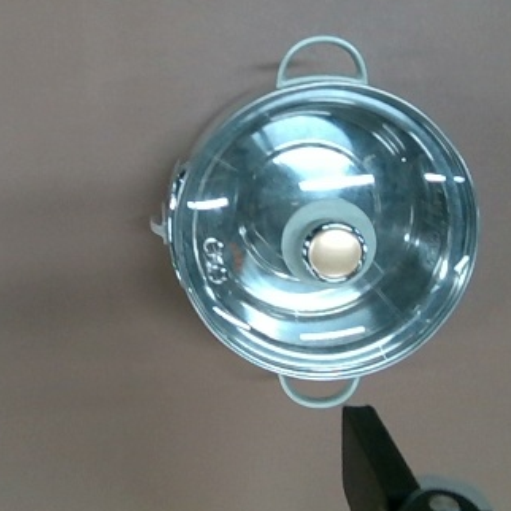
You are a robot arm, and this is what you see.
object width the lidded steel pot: 23.9 cm
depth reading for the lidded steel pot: 43.6 cm
